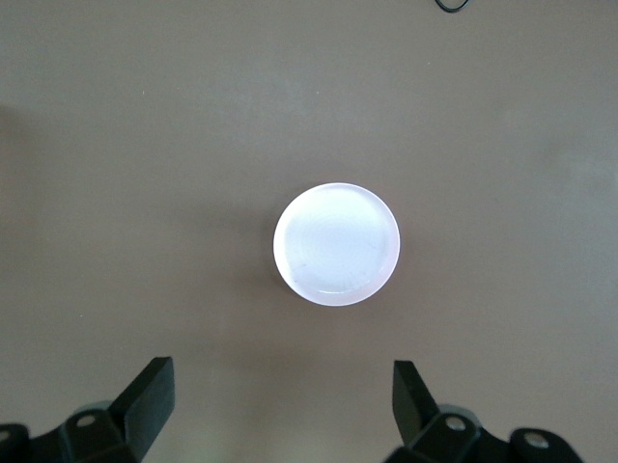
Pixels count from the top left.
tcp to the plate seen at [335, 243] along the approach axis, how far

40.3 cm.

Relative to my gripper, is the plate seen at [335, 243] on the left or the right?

Right.

